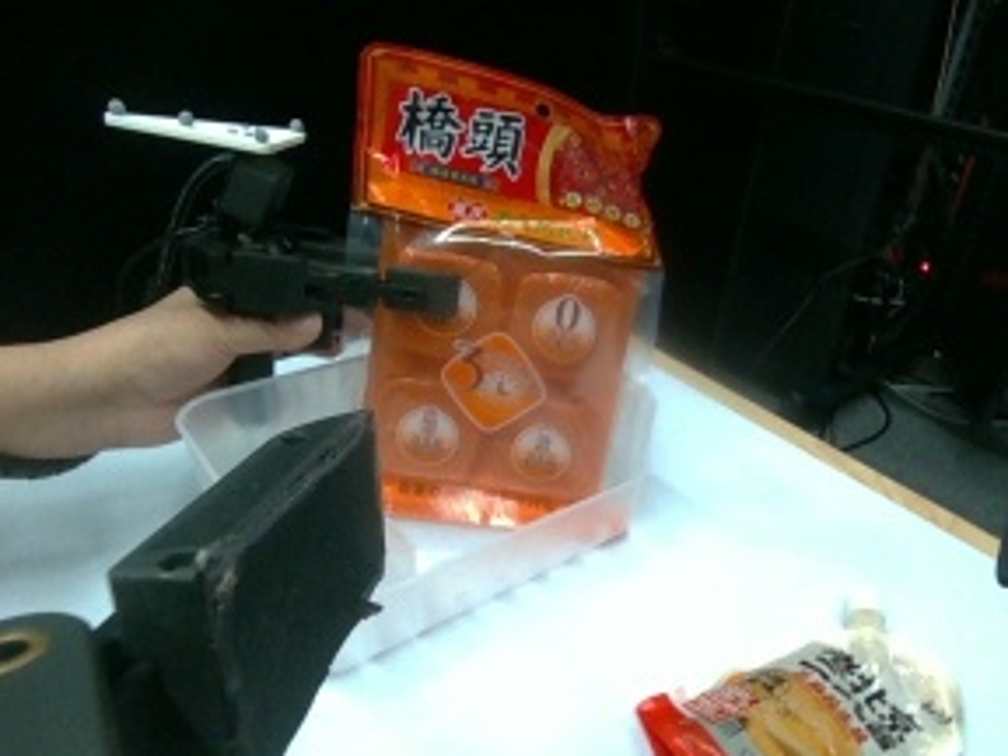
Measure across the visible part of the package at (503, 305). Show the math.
Actual span ~ 25.4 cm
Edge pixels: (493, 522), (514, 78)
Span in pixels = sqrt((514 - 493)**2 + (522 - 78)**2) = 444 px
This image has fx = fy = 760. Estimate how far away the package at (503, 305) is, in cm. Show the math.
Distance = focal length * actual span / span in pixels = 760 * 25.4 / 444 = 43.5 cm
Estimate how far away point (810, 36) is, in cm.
157.8
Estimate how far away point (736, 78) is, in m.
1.359
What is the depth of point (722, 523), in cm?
50.4
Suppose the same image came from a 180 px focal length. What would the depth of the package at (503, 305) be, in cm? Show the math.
Distance = focal length * actual span / span in pixels = 180 * 25.4 / 444 = 10.3 cm
